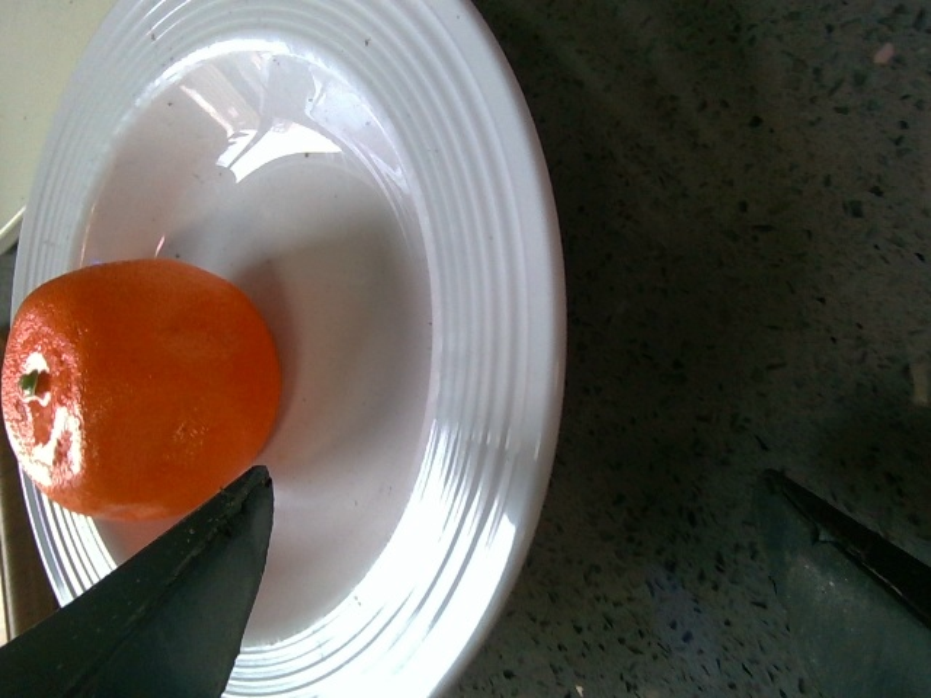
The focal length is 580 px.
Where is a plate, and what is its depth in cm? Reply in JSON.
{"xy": [330, 153], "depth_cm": 15.9}
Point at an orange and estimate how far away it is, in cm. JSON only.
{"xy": [143, 374], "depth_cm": 13.8}
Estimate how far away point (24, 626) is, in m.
0.260
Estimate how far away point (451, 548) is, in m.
0.112
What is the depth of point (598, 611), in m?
0.126
